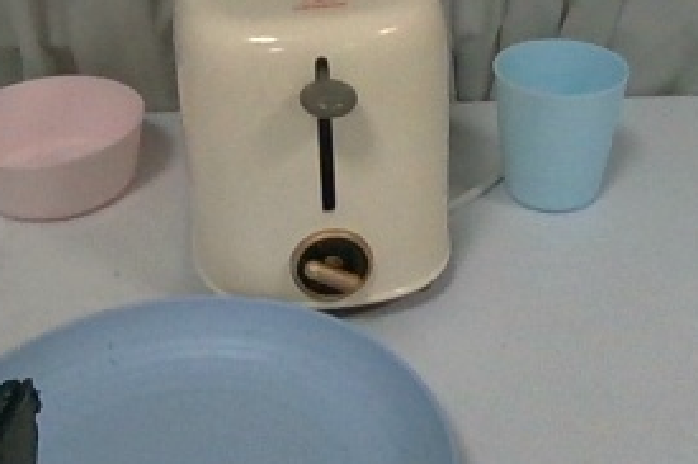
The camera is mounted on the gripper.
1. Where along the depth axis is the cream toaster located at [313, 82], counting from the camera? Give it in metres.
0.444 m
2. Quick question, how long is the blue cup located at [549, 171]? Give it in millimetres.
105 mm
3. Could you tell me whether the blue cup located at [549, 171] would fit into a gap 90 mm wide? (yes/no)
Yes
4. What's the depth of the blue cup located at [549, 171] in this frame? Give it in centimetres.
58.3 cm
